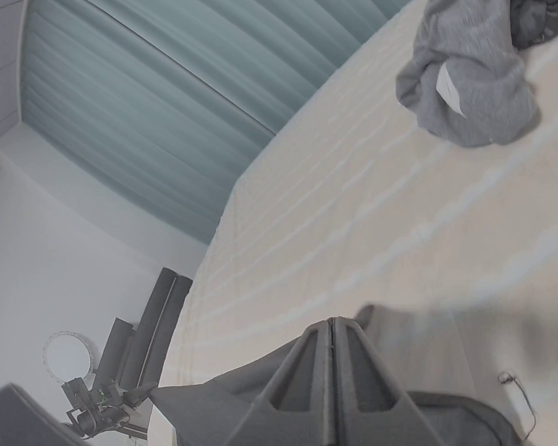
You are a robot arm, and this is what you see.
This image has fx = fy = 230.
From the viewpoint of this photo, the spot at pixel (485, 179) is 5.9in away.
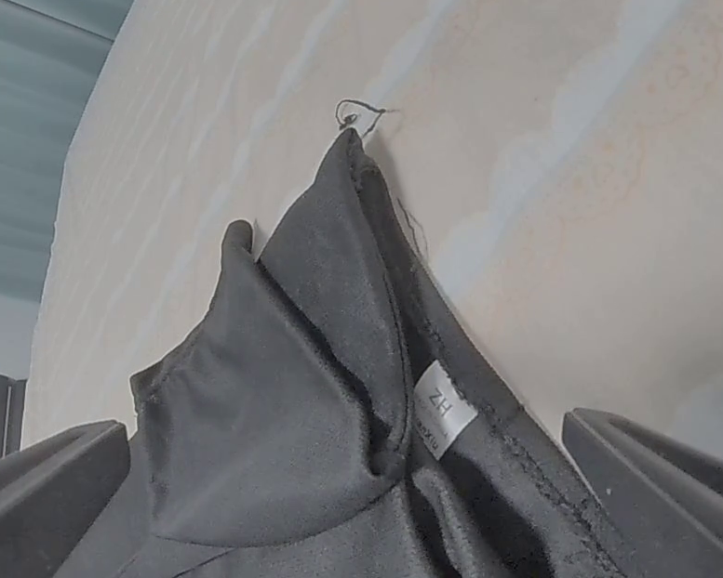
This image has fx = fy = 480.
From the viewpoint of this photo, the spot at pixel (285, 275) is 7.5in away.
